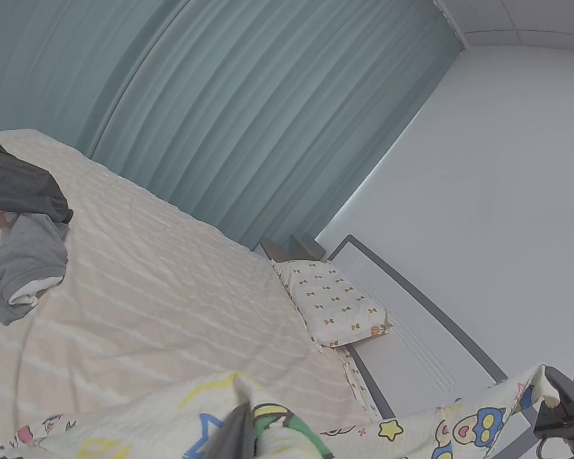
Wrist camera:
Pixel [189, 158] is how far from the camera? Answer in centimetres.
The camera is 149.2 cm from pixel [189, 158].

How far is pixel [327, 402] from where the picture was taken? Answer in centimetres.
Depth: 63.6 cm.

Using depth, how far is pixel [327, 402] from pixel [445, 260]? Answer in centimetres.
84.7 cm or so.

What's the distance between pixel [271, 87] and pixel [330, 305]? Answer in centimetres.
The distance is about 134.1 cm.

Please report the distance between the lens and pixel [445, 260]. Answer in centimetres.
It's roughly 105.9 cm from the lens.

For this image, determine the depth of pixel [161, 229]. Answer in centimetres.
Somewhere near 92.1 cm.

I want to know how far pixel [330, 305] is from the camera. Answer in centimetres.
Close to 112.5 cm.

